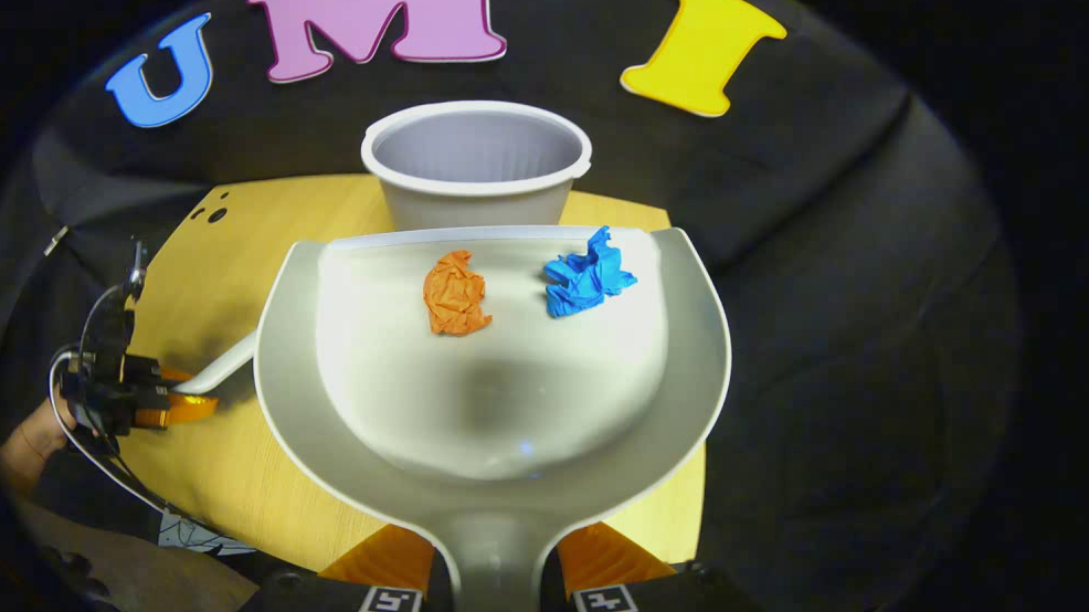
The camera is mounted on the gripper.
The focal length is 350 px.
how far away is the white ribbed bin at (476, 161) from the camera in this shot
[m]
0.424
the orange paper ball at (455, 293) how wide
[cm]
3.3
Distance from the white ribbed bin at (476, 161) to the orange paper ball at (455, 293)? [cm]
35.5
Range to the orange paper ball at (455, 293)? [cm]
17.8
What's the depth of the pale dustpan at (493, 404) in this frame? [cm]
16.6
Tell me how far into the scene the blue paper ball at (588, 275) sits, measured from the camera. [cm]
16.9
